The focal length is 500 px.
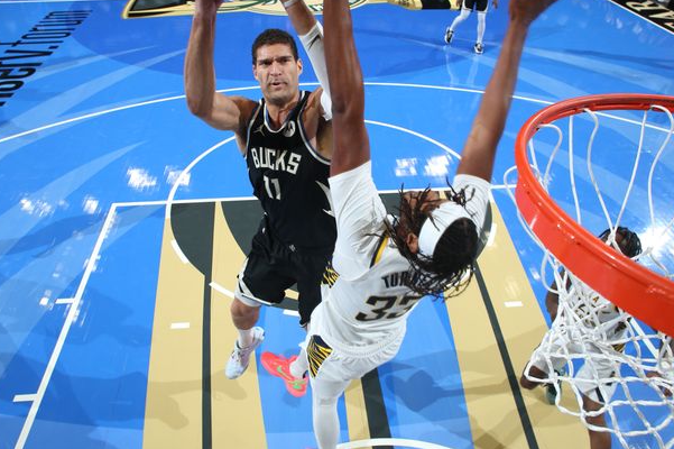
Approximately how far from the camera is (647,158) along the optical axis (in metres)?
6.29

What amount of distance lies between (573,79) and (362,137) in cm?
772

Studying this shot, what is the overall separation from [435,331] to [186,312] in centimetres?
205

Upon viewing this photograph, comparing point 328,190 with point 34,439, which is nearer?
point 328,190

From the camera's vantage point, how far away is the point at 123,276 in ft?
14.7

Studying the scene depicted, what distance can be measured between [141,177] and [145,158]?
1.39 feet

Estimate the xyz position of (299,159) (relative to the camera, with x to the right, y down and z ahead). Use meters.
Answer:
(-0.20, -0.34, 2.62)

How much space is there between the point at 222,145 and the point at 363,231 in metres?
4.88

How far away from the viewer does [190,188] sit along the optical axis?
5.56 metres

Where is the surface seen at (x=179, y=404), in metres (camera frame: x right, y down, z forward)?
(-1.10, 1.26, 3.50)

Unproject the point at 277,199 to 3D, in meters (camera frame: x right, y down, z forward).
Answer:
(-0.33, -0.14, 2.79)

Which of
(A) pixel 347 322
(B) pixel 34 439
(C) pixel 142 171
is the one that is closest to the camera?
(A) pixel 347 322

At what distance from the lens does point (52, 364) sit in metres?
3.77

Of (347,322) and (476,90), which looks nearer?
(347,322)

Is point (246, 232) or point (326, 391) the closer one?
point (326, 391)

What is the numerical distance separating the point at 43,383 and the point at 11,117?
15.7 ft

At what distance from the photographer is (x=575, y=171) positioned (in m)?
5.99

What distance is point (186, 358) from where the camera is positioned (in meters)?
3.81

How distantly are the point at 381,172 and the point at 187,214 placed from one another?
2.22 metres

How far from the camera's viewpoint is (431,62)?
338 inches

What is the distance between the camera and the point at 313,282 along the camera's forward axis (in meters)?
3.09

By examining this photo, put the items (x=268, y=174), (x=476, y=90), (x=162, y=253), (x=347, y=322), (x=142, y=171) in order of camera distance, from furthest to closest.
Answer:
(x=476, y=90) → (x=142, y=171) → (x=162, y=253) → (x=268, y=174) → (x=347, y=322)

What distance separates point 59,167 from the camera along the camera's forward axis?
19.3 feet
